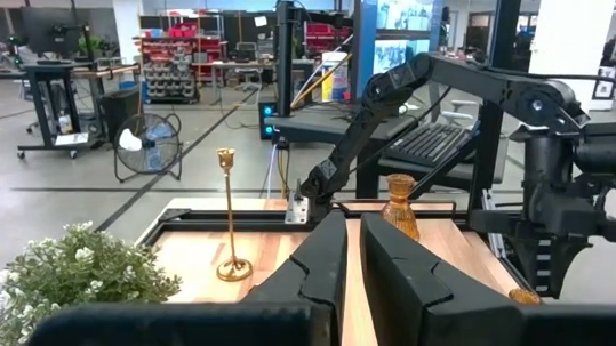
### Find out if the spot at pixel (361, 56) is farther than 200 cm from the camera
no

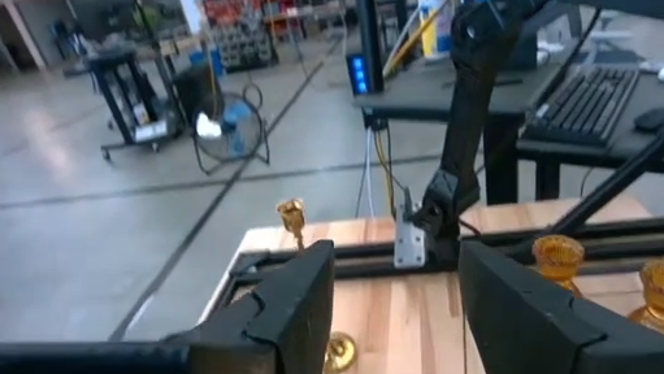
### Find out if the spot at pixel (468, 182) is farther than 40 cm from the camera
yes

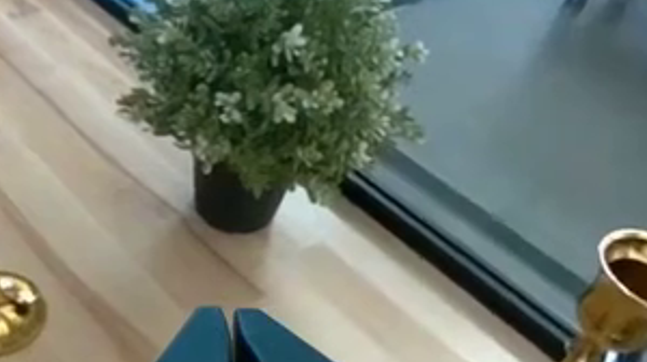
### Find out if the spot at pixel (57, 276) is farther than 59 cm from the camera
no

